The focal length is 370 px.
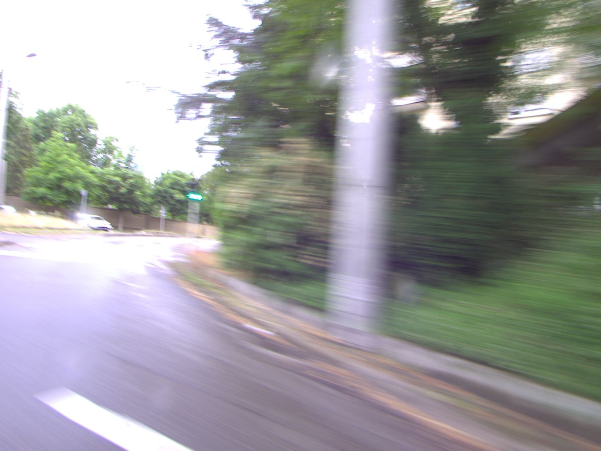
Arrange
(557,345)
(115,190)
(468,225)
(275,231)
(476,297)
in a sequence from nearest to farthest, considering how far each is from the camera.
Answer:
1. (557,345)
2. (476,297)
3. (468,225)
4. (275,231)
5. (115,190)

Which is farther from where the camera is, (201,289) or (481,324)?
(201,289)

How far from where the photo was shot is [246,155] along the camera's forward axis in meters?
7.13

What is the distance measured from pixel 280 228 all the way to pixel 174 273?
5354 mm

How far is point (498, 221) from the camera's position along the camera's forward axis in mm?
5262

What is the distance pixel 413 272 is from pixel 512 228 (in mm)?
1465

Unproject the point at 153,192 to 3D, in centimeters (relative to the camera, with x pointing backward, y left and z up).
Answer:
(-4469, 1812, 385)

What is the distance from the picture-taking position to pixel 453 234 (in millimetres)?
5028

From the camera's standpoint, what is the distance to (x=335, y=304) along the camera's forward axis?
5.38m

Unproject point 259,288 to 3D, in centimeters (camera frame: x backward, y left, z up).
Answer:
(-705, 79, -116)

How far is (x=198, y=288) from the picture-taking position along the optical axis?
26.3ft

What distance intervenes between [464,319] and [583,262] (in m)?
1.37

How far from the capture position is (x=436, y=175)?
17.5 feet

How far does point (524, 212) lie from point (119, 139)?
223 feet

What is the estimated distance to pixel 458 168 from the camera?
4991mm

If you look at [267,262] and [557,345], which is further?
[267,262]

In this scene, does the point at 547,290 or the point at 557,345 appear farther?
the point at 547,290

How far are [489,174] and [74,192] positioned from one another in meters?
39.9

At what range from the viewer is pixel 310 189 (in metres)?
6.54

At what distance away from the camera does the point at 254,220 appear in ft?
22.0

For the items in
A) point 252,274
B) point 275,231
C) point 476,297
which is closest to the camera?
point 476,297

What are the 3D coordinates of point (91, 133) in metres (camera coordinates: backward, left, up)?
(-60.48, 34.91, 14.80)

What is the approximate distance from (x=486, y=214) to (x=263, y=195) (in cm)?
341
